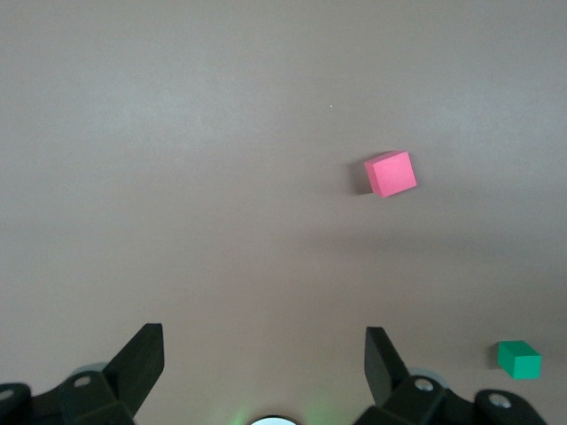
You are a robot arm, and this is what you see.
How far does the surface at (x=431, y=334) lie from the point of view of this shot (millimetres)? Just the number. 684
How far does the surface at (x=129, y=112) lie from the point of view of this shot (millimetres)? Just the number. 593
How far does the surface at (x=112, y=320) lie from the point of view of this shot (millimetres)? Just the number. 675
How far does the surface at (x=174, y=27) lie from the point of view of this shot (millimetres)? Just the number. 565
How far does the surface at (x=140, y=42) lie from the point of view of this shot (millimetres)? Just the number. 570
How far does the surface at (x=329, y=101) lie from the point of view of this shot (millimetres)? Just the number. 591
